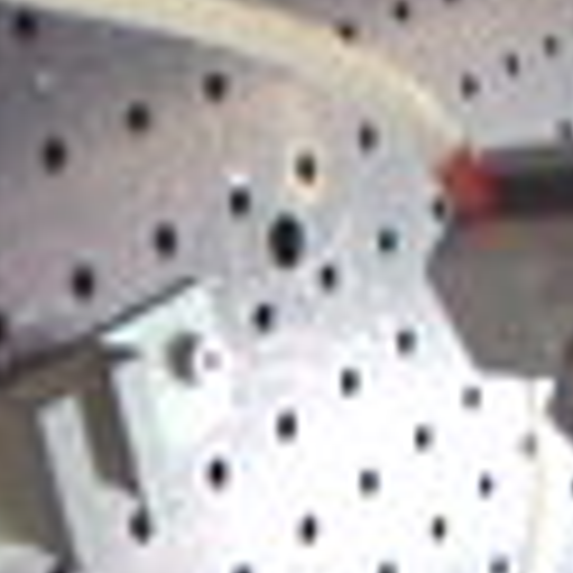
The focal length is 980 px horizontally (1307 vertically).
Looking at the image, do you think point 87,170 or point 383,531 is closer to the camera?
point 87,170

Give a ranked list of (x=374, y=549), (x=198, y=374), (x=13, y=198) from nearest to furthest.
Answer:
(x=13, y=198) < (x=198, y=374) < (x=374, y=549)

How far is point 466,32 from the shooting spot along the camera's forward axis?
31.0 cm

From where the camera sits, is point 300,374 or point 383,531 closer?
point 300,374

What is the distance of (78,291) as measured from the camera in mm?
239

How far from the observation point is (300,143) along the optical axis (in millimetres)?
268

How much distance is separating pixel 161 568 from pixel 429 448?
99mm

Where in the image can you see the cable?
[134, 4]

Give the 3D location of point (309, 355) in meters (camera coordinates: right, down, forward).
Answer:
(0.006, 0.015, 0.272)

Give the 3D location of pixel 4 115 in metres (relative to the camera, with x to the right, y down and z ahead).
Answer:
(-0.065, -0.029, 0.215)

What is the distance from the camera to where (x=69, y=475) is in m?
0.20

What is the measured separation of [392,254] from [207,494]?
3.19 inches

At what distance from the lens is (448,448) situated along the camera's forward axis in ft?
1.01

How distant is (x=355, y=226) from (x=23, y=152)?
0.10 m

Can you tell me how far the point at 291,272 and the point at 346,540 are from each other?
6.3 cm

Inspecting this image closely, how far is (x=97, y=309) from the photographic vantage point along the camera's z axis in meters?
0.23

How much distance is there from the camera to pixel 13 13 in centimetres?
21.7

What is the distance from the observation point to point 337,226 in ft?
0.91
